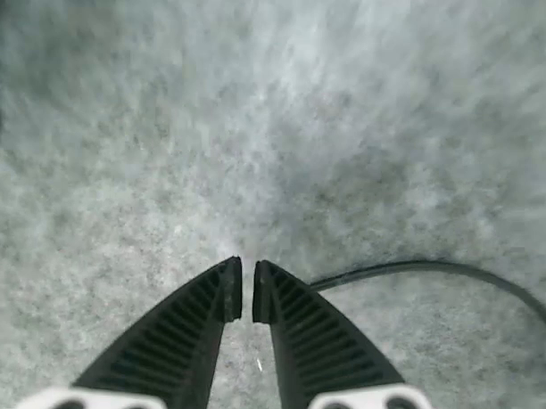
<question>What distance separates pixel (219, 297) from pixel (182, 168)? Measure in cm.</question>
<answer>Straight line: 4.3 centimeters.</answer>
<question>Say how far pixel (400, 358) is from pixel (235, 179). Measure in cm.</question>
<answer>I'd say 9.1 centimeters.</answer>
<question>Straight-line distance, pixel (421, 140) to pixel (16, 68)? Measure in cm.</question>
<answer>approx 12.1 centimeters</answer>
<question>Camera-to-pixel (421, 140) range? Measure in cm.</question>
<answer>It's 12.5 centimeters away.</answer>
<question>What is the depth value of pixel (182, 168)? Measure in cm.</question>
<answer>Looks like 12.6 centimeters.</answer>
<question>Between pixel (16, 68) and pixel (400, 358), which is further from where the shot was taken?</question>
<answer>Pixel (400, 358) is deeper.</answer>
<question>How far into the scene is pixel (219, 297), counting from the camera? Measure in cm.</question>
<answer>Roughly 10.8 centimeters from the viewpoint.</answer>
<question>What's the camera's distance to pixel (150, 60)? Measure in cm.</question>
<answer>About 11.6 centimeters from the camera.</answer>
